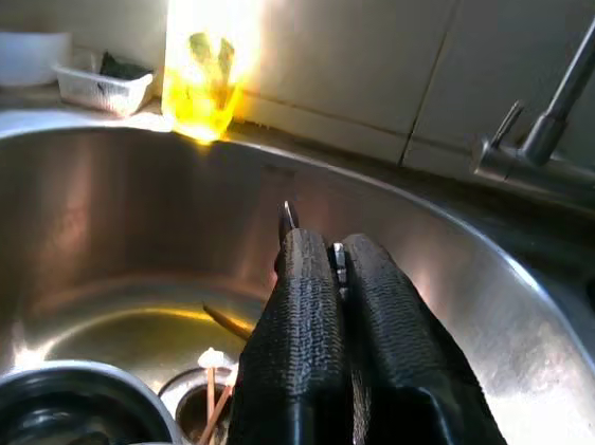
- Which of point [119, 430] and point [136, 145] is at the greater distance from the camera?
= point [136, 145]
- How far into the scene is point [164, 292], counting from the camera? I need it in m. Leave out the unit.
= 0.476
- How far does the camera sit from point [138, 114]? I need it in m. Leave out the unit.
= 0.437
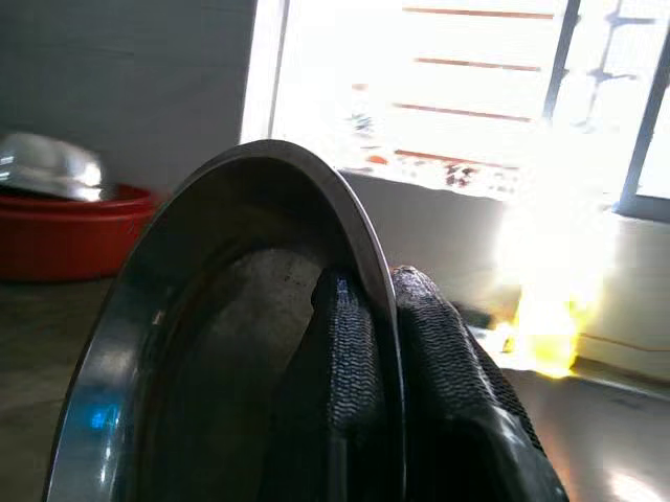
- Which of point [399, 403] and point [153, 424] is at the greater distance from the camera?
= point [153, 424]
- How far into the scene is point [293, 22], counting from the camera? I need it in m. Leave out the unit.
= 0.745
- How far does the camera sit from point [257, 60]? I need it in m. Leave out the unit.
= 0.696
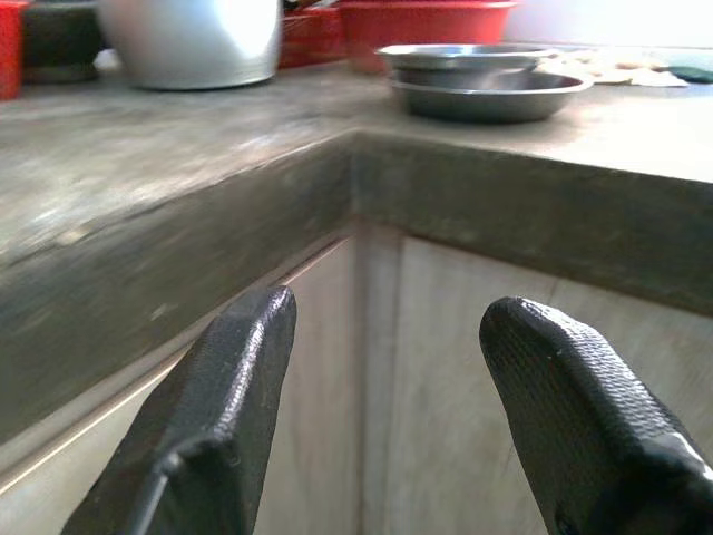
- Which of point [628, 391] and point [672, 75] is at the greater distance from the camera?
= point [672, 75]
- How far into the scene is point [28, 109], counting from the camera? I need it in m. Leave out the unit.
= 0.428
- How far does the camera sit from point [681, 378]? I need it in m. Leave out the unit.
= 0.337
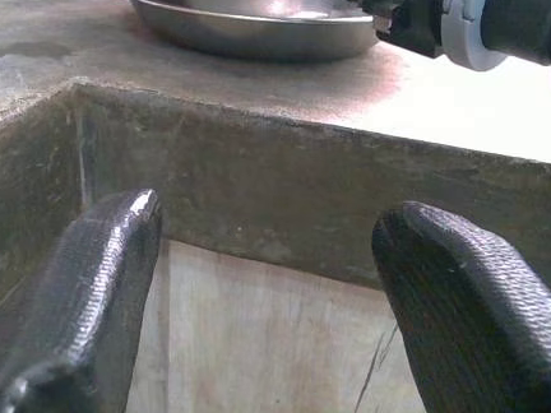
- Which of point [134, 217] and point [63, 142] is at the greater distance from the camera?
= point [63, 142]
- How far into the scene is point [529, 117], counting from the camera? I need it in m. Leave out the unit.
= 0.240
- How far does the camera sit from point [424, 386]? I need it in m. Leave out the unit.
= 0.085
